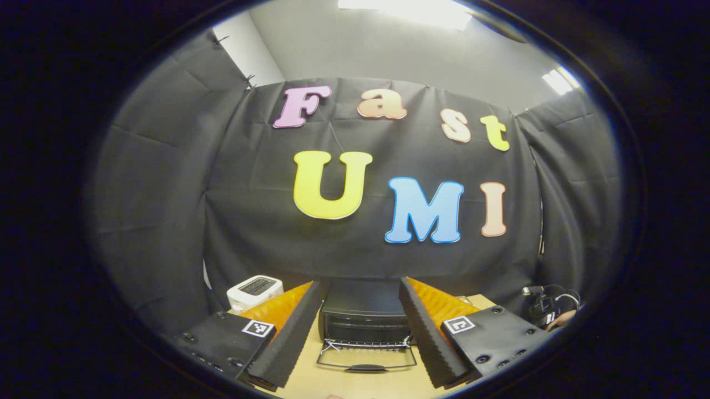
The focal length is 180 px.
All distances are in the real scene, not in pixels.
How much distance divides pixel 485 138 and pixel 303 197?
1.070 metres

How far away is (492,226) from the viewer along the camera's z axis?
70.2 cm

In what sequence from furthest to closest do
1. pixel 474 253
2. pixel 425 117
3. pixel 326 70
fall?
pixel 326 70 > pixel 425 117 > pixel 474 253

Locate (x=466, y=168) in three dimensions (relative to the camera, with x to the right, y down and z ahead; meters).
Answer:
(0.566, -0.203, 0.754)

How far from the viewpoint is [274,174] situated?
2.527ft

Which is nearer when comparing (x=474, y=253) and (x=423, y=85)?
(x=474, y=253)

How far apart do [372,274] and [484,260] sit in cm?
59.2

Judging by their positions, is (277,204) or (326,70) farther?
(326,70)

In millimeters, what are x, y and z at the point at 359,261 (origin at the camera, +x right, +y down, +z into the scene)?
(21, 281, 723)

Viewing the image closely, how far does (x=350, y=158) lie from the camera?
771mm

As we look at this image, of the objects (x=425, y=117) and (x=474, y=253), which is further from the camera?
(x=425, y=117)

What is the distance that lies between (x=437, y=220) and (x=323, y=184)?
0.542 meters

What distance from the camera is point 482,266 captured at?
0.687 meters

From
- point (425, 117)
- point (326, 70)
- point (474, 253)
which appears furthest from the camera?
point (326, 70)

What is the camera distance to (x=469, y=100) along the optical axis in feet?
2.509

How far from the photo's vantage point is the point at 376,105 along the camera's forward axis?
2.636 feet

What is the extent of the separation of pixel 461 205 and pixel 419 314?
2.630 ft

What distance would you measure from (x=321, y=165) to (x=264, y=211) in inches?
14.10

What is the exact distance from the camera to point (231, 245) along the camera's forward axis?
0.727 meters

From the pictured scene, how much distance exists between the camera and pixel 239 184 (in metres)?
0.756

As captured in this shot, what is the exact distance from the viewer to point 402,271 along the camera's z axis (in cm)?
71.1

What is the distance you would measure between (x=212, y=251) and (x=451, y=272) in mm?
1242

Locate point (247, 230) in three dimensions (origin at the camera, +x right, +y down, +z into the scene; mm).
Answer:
(-511, 146, 734)
